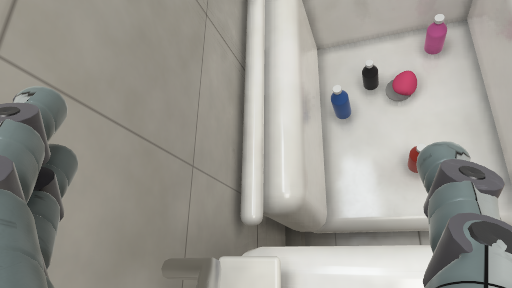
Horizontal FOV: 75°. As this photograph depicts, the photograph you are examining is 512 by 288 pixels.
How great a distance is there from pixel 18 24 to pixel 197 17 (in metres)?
0.467

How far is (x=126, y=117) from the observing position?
51.8 centimetres

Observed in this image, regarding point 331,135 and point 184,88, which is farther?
point 331,135

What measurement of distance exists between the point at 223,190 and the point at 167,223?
0.799 feet

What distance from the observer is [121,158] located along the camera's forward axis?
0.497 m

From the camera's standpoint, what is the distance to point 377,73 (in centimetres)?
127.1

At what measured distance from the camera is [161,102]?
0.611 metres

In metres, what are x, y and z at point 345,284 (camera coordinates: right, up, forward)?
(0.129, -0.203, 0.480)

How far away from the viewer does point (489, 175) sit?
0.106 meters

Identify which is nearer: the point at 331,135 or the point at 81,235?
the point at 81,235

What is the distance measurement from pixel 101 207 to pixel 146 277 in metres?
0.146

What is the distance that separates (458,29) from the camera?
132.3cm

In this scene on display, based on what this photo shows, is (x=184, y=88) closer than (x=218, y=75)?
Yes

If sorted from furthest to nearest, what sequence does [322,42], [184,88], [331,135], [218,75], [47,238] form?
[322,42] > [331,135] > [218,75] > [184,88] > [47,238]

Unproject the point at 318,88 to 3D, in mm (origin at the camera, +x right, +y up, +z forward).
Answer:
(265, 235, 1407)

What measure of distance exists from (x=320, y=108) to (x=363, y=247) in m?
0.934

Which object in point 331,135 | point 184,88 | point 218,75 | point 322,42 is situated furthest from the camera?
point 322,42

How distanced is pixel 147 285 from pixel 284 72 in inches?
28.29

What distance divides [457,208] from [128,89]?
1.704 feet

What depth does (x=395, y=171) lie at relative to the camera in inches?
47.97

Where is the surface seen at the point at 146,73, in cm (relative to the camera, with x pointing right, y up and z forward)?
(-19.0, 12.3, 57.8)

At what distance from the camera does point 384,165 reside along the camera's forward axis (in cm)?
123.9

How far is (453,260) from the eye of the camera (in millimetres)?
77
